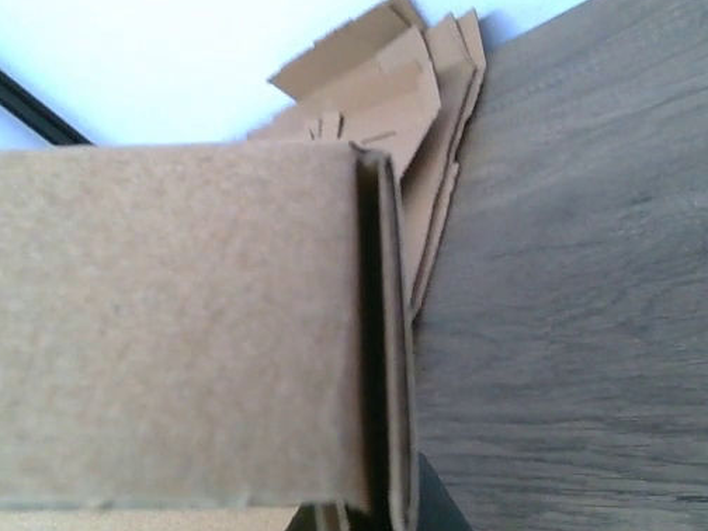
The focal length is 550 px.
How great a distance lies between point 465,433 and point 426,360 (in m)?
0.058

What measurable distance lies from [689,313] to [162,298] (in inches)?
9.40

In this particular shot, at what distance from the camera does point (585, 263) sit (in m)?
0.287

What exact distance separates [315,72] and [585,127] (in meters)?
0.342

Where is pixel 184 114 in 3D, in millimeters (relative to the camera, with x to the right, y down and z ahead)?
(-224, -199, 737)

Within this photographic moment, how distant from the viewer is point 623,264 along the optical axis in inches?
10.68

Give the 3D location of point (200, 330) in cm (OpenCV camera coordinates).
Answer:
(-1.8, 0.8, 6.3)

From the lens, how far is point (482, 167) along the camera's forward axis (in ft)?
1.316

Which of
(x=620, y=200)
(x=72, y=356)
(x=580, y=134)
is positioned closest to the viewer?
(x=72, y=356)

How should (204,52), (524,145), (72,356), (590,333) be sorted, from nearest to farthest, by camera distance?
(72,356), (590,333), (524,145), (204,52)

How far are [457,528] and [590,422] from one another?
19.4 cm

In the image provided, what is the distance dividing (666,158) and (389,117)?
26.0 cm

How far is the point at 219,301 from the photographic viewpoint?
0.213 ft

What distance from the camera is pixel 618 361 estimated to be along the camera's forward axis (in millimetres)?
241

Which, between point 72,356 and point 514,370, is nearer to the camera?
point 72,356

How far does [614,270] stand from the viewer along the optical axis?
0.893 feet

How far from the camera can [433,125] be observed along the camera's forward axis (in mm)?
455

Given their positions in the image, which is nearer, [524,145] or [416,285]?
[416,285]

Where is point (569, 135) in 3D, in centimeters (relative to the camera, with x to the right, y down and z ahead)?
(14.2, -8.5, 35.9)

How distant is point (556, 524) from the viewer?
0.215 meters

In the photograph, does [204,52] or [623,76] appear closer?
[623,76]

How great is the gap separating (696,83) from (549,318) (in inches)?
6.60

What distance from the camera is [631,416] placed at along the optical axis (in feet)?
0.729
